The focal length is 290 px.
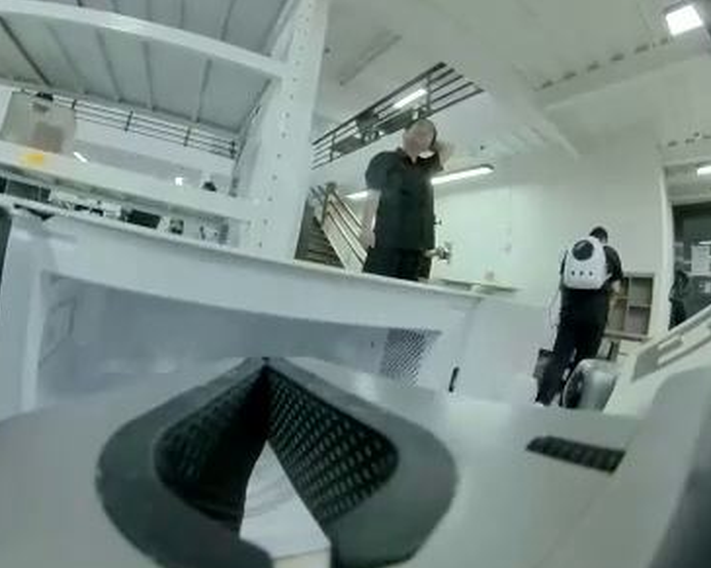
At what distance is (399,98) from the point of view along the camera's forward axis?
4041mm

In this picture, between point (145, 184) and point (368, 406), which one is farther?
point (145, 184)

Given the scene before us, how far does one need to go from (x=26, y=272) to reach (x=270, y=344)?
1.183 ft

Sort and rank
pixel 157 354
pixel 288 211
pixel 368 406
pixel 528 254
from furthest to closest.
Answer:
1. pixel 528 254
2. pixel 288 211
3. pixel 157 354
4. pixel 368 406

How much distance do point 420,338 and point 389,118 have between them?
4966 millimetres

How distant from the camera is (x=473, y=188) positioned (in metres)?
4.22

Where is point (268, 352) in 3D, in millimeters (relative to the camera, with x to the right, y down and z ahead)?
(-125, 106, 433)

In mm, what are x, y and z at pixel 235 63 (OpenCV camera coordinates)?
(-284, -574, 582)

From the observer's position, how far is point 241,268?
0.486 ft

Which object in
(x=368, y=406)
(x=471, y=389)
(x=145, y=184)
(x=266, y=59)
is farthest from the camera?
(x=266, y=59)

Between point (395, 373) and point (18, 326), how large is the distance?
10.96 inches

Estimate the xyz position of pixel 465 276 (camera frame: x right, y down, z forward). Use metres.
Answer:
(1.556, -0.079, 4.313)

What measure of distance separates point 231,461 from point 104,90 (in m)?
1.36

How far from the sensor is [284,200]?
111.2cm

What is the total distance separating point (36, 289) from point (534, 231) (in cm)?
433.5

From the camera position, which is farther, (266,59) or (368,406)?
(266,59)

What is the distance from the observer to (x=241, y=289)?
151 millimetres

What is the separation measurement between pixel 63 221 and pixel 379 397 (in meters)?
0.15

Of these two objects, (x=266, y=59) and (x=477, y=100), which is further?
(x=477, y=100)

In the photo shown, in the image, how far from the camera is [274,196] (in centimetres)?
68.7

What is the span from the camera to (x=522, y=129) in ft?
10.50

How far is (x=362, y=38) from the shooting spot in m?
2.96

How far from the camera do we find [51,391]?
18.1 centimetres
